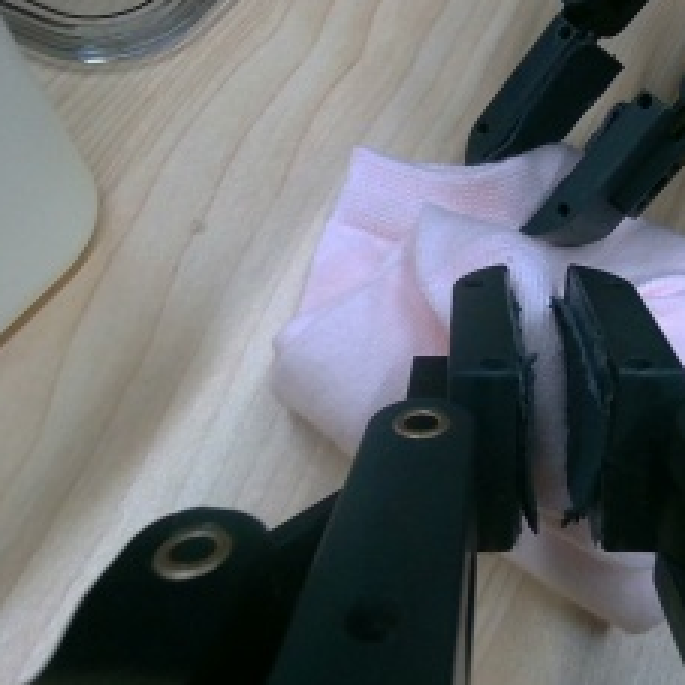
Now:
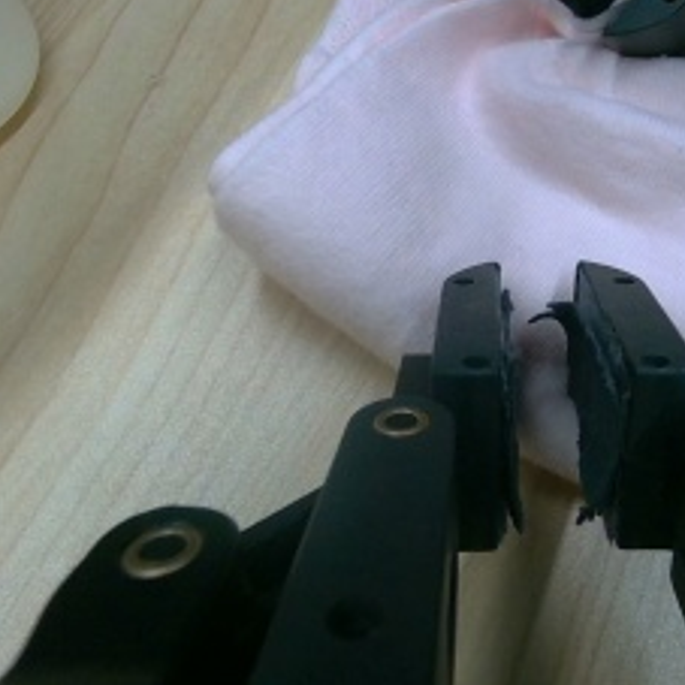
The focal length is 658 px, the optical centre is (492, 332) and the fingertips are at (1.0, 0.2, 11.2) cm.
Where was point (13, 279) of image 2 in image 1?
[74, 416]
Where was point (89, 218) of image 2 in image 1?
[140, 359]
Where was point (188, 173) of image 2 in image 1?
[227, 316]
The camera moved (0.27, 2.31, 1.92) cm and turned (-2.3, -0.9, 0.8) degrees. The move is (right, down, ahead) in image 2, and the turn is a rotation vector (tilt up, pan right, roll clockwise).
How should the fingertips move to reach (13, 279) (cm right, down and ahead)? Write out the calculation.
Match in image 1: (74, 416)
Lens distortion: small
Corrected for the turn = (74, 416) rotated by (2.3, 0.9, -0.8) degrees = (91, 394)
Shift in y = 394 - 279 = 115 px
Pixels from centre = 394 - 332 = 62 px
Depth = (focal length * move down - pixels from centre * move ahead) / shift = (658 * 2.31 - 62 * 1.92) / 115 = (1519.98 - 119.04) / 115 = 1400.94 / 115 = 12.2 cm
Right of the camera = (x - centre x) * depth / focal length = (13 - 492) * 12.2 / 658 = -8.9 cm
Down from the camera = (y - centre y) * depth / focal length = (279 - 332) * 12.2 / 658 = -1.0 cm
From the fingertips = (right, down, depth) - fingertips = (-8.9, -1.0, 12.2) - (1.0, 0.2, 11.2) = (-9.9, -1.2, 1.0) cm
Is that point where the fingertips would close? no
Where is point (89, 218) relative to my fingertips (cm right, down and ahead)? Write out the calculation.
Match in image 1: (140, 359)
Lens distortion: small
Corrected for the turn = (140, 359) rotated by (2.3, 0.9, -0.8) degrees = (154, 337)
Shift in y = 337 - 218 = 119 px
Pixels from centre = 337 - 332 = 5 px
Depth = (focal length * move down - pixels from centre * move ahead) / shift = (658 * 2.31 - 5 * 1.92) / 119 = (1519.98 - 9.6) / 119 = 1510.38 / 119 = 12.7 cm
Right of the camera = (x - centre x) * depth / focal length = (89 - 492) * 12.7 / 658 = -7.8 cm
Down from the camera = (y - centre y) * depth / focal length = (218 - 332) * 12.7 / 658 = -2.2 cm
From the fingertips = (right, down, depth) - fingertips = (-7.8, -2.2, 12.7) - (1.0, 0.2, 11.2) = (-8.8, -2.4, 1.5) cm
Is that point where the fingertips would close? no
